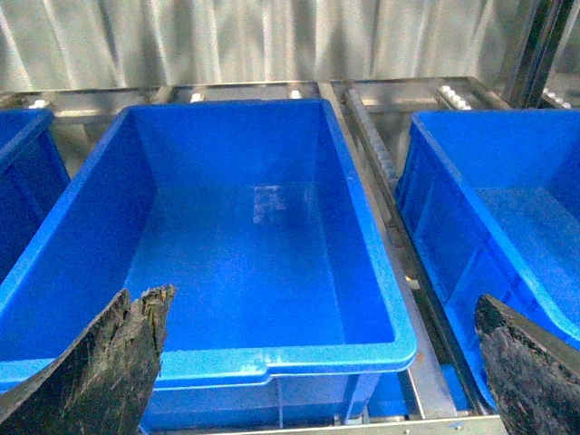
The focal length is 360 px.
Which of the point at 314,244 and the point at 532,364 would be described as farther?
the point at 314,244

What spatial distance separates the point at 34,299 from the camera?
1.109ft

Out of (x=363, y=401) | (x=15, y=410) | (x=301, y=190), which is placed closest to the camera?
(x=15, y=410)

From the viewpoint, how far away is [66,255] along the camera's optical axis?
15.48 inches

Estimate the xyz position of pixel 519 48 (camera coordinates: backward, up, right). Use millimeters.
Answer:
(-899, 436, 577)

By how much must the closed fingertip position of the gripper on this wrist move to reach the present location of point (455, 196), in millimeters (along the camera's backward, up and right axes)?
(-354, 55, 201)

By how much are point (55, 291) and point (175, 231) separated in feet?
0.91

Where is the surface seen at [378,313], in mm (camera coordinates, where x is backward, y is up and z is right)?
(-334, -85, 81)

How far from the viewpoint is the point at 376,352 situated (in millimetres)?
275

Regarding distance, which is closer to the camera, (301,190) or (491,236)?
(491,236)

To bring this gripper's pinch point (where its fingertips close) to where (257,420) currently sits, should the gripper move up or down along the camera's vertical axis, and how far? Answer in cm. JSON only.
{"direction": "down", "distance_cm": 18.3}

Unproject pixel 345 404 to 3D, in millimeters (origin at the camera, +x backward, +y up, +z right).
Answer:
(-347, -177, 53)

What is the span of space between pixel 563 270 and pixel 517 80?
58.0 centimetres

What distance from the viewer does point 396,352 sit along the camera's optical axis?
0.28 meters

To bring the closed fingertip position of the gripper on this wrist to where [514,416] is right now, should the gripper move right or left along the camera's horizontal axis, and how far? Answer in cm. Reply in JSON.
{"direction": "right", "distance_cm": 4.5}

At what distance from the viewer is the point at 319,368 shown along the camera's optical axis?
26.9 cm

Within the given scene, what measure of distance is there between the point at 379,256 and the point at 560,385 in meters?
0.30

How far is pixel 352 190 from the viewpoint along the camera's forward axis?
0.47 meters

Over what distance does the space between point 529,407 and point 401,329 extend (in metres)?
0.22

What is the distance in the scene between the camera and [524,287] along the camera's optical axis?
0.33m

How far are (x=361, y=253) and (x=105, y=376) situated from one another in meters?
0.35

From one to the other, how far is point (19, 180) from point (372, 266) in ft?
1.79

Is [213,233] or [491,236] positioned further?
[213,233]

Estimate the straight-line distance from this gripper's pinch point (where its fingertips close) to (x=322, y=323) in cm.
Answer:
41.0

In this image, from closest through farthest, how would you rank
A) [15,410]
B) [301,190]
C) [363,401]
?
[15,410], [363,401], [301,190]

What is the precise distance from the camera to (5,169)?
51.2 cm

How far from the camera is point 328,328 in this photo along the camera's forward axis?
485 millimetres
